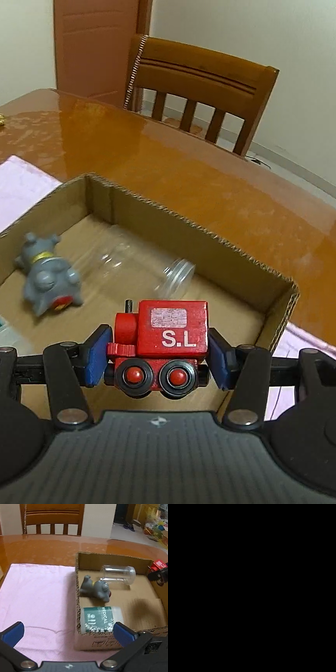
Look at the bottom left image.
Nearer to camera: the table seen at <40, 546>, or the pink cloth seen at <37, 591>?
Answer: The pink cloth
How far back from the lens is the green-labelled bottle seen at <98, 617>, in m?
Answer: 0.251 m
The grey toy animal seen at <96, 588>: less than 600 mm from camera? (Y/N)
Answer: Y
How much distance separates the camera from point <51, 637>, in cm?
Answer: 26.5 cm
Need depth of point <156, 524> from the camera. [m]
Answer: 3.030 m
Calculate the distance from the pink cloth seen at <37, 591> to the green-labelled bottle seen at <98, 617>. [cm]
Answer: 18.1 cm
